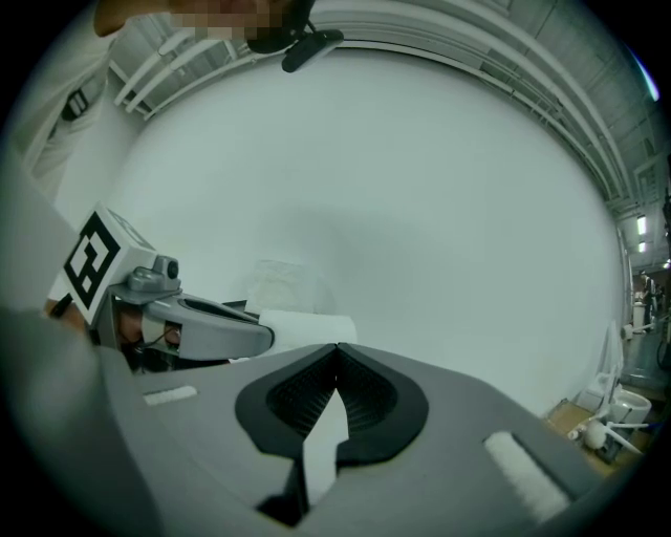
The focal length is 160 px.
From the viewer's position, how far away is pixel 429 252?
320 millimetres

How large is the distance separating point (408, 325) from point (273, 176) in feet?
1.60

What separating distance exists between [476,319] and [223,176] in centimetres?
79.0

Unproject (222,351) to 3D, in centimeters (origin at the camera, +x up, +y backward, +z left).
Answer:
(-6.5, -9.6, 8.7)

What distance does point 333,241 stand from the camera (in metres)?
0.34

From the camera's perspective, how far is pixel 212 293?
1.114 feet

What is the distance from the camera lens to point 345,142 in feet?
1.23

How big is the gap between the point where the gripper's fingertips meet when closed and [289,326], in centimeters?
5.5

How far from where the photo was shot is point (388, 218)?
0.34m

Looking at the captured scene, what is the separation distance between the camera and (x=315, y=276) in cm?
33.0

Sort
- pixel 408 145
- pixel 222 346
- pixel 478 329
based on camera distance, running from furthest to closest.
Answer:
1. pixel 408 145
2. pixel 478 329
3. pixel 222 346

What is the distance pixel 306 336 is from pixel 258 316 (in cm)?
13.8

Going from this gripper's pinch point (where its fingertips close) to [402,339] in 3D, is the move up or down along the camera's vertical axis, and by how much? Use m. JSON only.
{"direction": "down", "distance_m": 0.100}

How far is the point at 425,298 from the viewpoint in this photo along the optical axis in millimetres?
308

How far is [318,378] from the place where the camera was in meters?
0.08

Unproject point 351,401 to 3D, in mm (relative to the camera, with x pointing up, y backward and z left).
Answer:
(-91, -87, -10)

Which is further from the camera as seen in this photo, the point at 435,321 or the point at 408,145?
the point at 408,145

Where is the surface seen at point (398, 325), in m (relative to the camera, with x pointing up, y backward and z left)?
(-0.123, -0.305, -0.127)

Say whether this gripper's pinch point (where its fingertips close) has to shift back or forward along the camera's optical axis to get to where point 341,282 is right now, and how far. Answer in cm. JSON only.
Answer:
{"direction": "forward", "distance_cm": 21.9}

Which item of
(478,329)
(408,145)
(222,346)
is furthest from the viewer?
(408,145)

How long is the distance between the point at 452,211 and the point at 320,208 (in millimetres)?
323

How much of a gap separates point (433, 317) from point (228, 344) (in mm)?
356

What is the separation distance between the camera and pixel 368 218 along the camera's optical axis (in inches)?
13.35

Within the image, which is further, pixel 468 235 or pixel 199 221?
pixel 199 221

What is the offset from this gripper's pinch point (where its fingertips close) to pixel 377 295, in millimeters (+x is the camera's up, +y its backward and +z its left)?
(-7, -210, -90)

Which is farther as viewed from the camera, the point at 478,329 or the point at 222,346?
the point at 478,329

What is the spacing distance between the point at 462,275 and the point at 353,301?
259 mm
